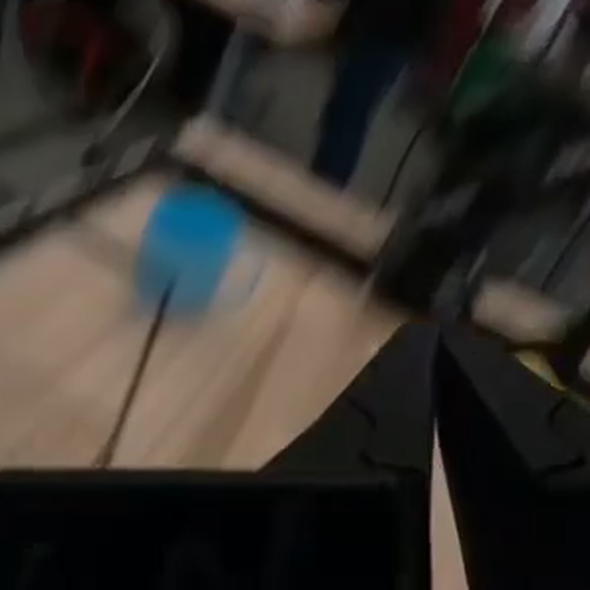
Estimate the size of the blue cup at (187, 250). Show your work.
Actual size ≈ 12.5 cm
Edge pixels: (169, 312), (206, 190)
Size in the image = √((206 − 169)² + (312 − 190)²) = 127 px
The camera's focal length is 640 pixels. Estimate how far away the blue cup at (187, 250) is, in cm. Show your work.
Depth = focal length × actual size / size in the image = 640 × 12.5 / 127 = 63.0 cm
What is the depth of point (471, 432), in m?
0.083
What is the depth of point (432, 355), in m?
0.089
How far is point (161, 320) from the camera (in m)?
0.600
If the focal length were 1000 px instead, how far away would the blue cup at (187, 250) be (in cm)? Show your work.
Depth = focal length × actual size / size in the image = 1000 × 12.5 / 127 = 98.4 cm
